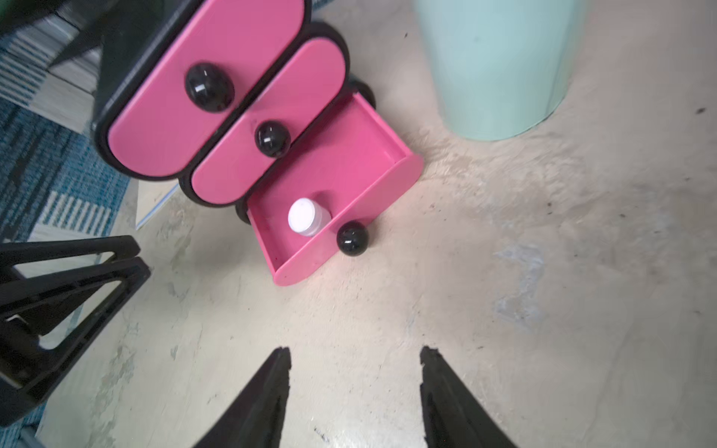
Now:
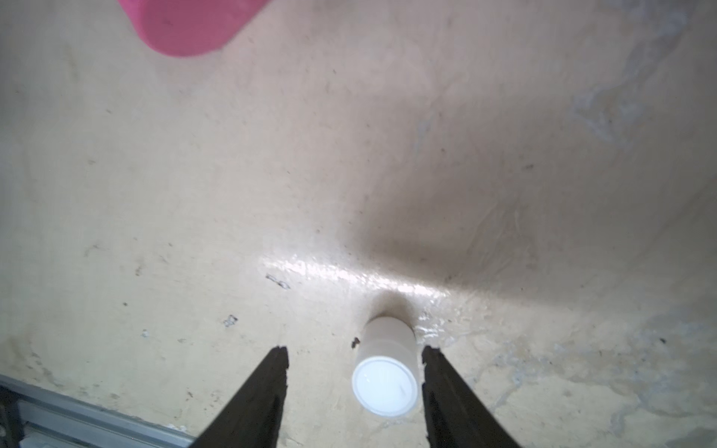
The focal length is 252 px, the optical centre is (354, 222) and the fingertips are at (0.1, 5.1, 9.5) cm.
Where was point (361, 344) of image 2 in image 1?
out of view
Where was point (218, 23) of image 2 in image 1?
[307, 267]
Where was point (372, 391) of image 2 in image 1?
out of view
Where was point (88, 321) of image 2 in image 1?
out of view
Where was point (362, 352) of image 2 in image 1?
out of view
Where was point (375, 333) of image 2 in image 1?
out of view
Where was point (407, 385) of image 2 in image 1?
out of view
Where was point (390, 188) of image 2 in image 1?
[394, 360]
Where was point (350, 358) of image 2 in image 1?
out of view
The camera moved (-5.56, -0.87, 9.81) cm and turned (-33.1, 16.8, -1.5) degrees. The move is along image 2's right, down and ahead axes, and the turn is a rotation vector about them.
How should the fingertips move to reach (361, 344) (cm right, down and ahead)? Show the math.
Match in image 1: out of view, so can't triangulate
Estimated depth ≈ 14.2 cm
Right of the camera ≈ 0.4 cm
Down from the camera ≈ 6.5 cm
Offset = (right, down, depth) - fingertips = (0.4, 6.5, 14.2) - (0.1, 5.1, 9.5) = (0.3, 1.4, 4.7) cm
Between the fingers? no
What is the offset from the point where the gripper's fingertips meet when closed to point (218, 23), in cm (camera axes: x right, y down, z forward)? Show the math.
Match in image 1: (307, 267)
Lens distortion: small, but non-square pixels can throw off triangulation
Estimated depth ≈ 12.6 cm
Right of the camera ≈ -6.8 cm
Down from the camera ≈ -9.3 cm
Offset = (right, down, depth) - fingertips = (-6.8, -9.3, 12.6) - (0.1, 5.1, 9.5) = (-6.9, -14.4, 3.1) cm
Between the fingers? no
